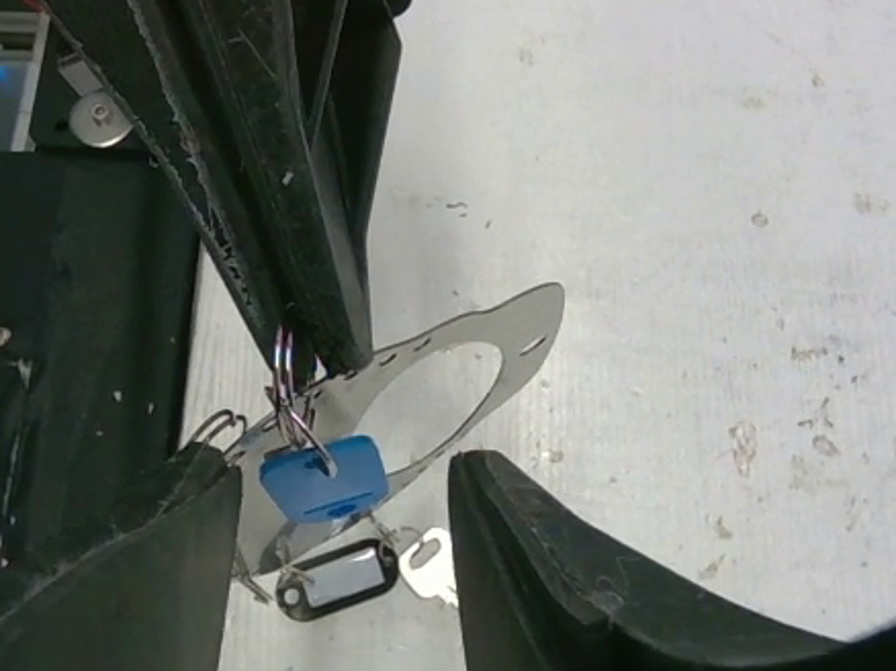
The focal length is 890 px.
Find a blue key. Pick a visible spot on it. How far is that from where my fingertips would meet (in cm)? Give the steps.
Where the fingertips would meet: pixel (339, 467), depth ≈ 14.9 cm
Blue key: pixel (318, 498), depth ≈ 15.6 cm
Forward = object depth − fingertip depth = 15.6 − 14.9 = 0.7 cm
Right of the fingertips ≈ -0.4 cm
Down from the fingertips ≈ 0.6 cm
Total distance = √(forward² + right² + down²) = √(0.7² + (-0.4)² + 0.6²) = 1.0 cm
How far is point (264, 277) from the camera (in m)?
0.140
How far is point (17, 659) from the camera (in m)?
0.065
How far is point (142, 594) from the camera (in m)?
0.090
